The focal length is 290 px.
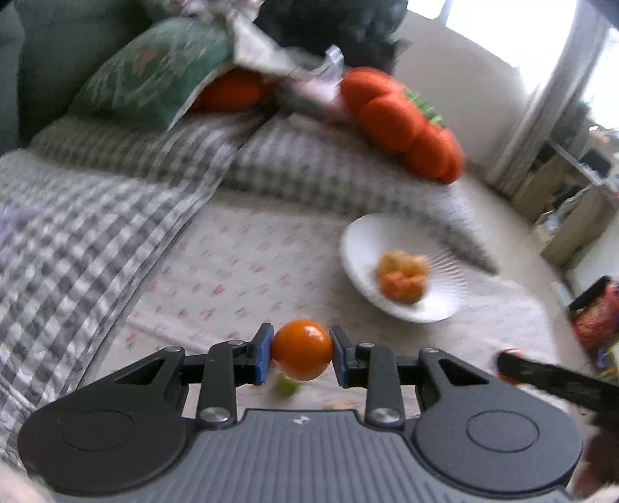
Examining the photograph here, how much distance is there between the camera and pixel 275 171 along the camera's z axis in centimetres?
48.6

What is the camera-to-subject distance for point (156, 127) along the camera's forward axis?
0.427m

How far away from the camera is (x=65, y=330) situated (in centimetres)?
22.0

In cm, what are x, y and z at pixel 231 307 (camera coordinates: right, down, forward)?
(-8.6, 5.2, 34.9)

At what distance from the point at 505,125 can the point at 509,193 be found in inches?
23.90

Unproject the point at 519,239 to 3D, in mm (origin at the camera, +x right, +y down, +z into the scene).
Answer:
(1544, -180, 1604)

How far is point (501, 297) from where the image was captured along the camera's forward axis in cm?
50.3

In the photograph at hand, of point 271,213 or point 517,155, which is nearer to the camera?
point 271,213

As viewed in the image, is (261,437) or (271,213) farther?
(271,213)

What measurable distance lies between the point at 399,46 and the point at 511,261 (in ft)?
4.311

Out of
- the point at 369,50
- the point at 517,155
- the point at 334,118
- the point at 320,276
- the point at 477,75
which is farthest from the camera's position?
the point at 517,155

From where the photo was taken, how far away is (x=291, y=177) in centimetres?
49.1

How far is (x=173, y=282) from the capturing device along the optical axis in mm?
350

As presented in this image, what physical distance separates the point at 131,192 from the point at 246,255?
0.198 metres

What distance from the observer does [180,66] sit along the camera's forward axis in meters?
0.403

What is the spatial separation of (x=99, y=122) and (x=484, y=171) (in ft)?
8.819

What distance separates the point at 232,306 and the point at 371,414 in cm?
30.8

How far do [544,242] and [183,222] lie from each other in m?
2.228

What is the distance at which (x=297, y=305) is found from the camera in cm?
37.6

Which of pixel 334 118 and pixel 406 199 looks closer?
pixel 406 199

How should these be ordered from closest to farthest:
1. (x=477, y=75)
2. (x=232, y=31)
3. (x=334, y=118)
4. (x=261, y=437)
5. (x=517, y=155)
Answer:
1. (x=261, y=437)
2. (x=232, y=31)
3. (x=334, y=118)
4. (x=477, y=75)
5. (x=517, y=155)

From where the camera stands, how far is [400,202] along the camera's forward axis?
0.514 meters

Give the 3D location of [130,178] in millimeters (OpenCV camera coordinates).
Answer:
(-271, -137, 387)
